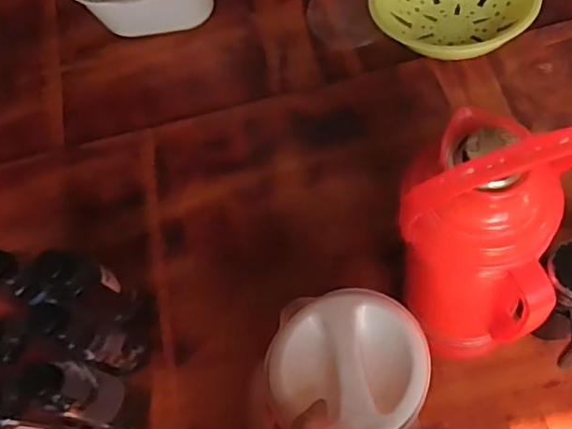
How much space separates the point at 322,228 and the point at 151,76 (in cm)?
40.5

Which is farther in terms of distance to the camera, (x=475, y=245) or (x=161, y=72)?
(x=161, y=72)

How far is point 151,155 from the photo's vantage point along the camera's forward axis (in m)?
0.86

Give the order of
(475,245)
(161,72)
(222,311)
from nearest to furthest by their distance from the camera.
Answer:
(475,245)
(222,311)
(161,72)

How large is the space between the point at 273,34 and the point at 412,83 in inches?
10.14

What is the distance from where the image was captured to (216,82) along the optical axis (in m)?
0.94

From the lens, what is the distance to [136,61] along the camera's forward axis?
38.51 inches

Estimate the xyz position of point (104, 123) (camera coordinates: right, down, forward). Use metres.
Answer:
(-0.266, -0.138, 0.939)

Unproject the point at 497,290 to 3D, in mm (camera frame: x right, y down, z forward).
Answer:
(189, 68, 480)

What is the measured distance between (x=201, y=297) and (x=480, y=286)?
0.38 m

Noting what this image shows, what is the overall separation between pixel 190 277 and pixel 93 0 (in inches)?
19.15

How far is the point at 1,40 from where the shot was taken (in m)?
1.05

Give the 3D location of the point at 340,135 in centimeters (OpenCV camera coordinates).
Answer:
(8.1, -11.2, 81.1)

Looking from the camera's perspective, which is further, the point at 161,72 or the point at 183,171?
the point at 161,72

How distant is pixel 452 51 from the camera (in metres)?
0.84

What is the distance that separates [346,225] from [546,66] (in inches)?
15.38

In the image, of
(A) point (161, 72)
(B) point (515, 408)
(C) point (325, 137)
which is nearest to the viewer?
(B) point (515, 408)

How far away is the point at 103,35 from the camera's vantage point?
39.96 inches

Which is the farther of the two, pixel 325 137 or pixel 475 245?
pixel 325 137

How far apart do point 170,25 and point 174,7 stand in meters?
0.04

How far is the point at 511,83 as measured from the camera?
79.4cm

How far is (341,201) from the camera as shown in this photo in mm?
758

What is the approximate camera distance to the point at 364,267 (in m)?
0.70
